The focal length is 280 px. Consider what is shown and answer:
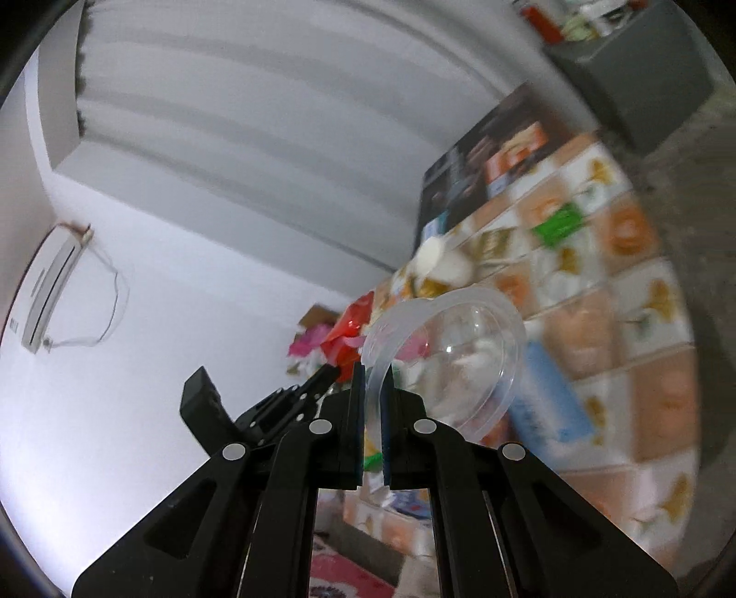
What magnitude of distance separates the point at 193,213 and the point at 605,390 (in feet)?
5.063

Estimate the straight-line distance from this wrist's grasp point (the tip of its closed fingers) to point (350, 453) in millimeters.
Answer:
57

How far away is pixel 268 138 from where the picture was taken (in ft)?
3.185

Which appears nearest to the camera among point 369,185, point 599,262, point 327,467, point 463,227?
point 327,467

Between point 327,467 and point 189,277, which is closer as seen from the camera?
point 327,467

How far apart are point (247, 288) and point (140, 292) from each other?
76.3 cm

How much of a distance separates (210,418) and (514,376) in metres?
0.215

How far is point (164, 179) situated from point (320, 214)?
2.974 feet

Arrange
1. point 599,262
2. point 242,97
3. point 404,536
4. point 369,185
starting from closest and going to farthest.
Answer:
point 599,262 < point 404,536 < point 242,97 < point 369,185

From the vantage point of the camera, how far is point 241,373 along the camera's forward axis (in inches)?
59.28

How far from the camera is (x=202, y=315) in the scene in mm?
1482

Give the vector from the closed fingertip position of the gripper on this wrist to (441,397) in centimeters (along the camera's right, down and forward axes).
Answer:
(3.9, 2.2, 3.6)

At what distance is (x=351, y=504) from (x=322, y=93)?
125.9cm

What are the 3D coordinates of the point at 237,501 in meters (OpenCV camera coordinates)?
(-0.034, 0.048, 0.050)

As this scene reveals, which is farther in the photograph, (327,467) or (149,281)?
(149,281)

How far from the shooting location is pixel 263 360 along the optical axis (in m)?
1.609

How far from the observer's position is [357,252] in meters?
1.533

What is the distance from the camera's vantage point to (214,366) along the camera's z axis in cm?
142.7

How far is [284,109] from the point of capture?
2.832 feet

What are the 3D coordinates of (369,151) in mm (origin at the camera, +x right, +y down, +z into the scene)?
(-27, -610, 1016)

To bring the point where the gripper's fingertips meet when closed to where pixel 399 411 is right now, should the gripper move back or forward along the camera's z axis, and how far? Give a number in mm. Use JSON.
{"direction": "back", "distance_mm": 37}

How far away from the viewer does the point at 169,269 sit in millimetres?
1318

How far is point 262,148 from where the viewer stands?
3.320 feet

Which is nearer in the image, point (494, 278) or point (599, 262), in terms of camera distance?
point (599, 262)

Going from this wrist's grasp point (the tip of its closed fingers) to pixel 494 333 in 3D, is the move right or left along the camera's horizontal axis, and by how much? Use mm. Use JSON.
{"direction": "right", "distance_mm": 64}

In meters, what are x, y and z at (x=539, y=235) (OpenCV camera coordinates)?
(0.224, -0.093, 0.333)

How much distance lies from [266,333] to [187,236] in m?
0.796
